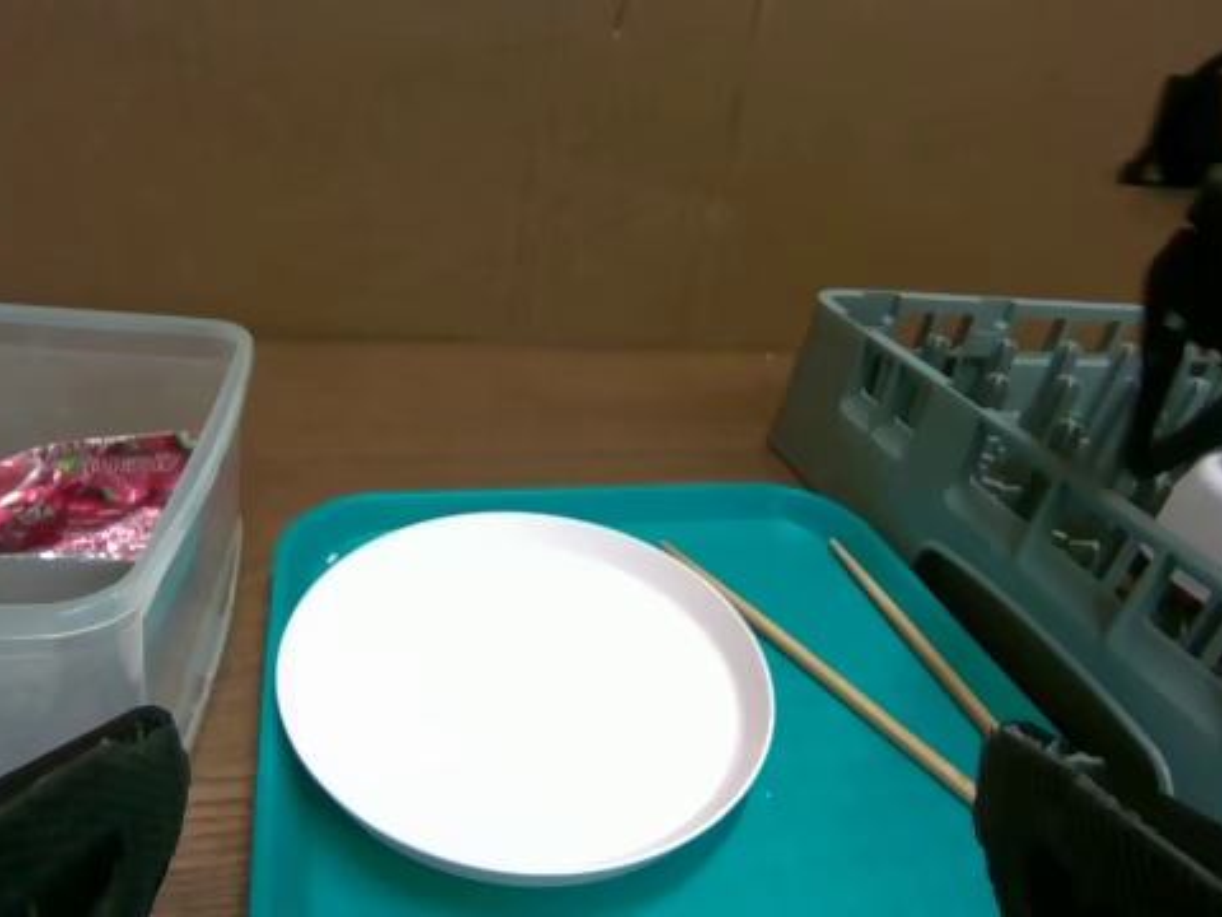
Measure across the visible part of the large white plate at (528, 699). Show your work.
Physical span ≈ 18.4 cm
Edges: (278, 697), (772, 697)
Span in the image = 772 - 278 = 494 px
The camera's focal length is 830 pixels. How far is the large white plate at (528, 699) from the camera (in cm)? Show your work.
Distance from the camera = focal length * physical span / span in the image = 830 * 18.4 / 494 = 30.9 cm
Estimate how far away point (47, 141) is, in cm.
49.7
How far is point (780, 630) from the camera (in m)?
0.377
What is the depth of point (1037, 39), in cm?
62.2
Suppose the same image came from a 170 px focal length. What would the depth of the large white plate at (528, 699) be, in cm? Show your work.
Distance from the camera = focal length * physical span / span in the image = 170 * 18.4 / 494 = 6.3 cm
